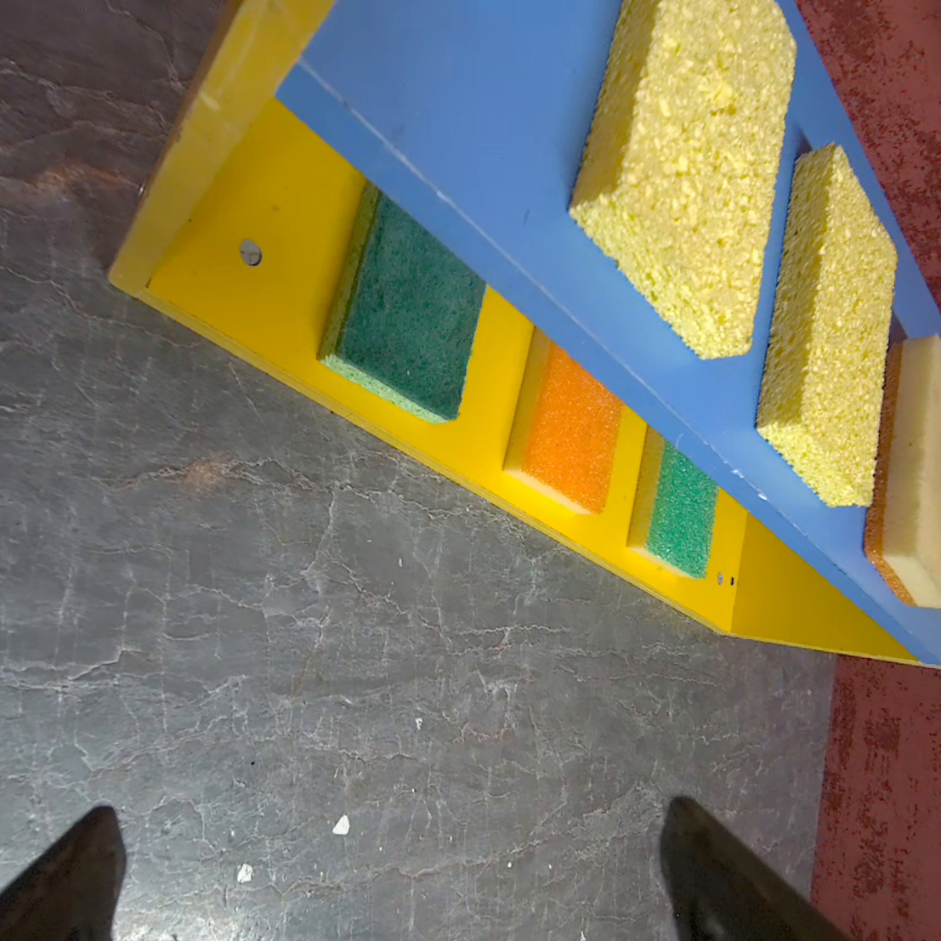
In the wrist camera image, does the gripper need to move up or down to point straight at the pale yellow sponge at column 684, row 146?
Answer:
up
Which direction and how far sideways to align the fingertips with the pale yellow sponge at column 684, row 146 in cm? Leave out the unit. Use signs: + is right.
Answer:
+8.5
How much reach is still needed along the approach axis to get level with the pale yellow sponge at column 684, row 146 in cm? Leave out the unit.
Answer:
12.4
